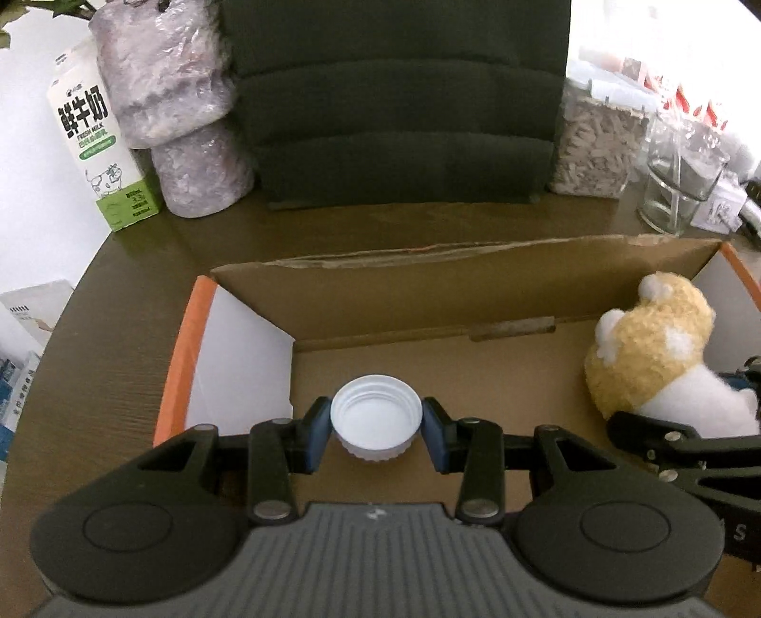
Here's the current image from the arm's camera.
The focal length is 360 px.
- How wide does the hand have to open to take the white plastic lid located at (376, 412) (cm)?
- About 3.5 cm across.
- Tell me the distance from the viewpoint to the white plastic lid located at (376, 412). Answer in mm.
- 141 mm from the camera.
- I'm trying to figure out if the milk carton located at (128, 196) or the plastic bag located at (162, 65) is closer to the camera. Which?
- The plastic bag is nearer the lens.
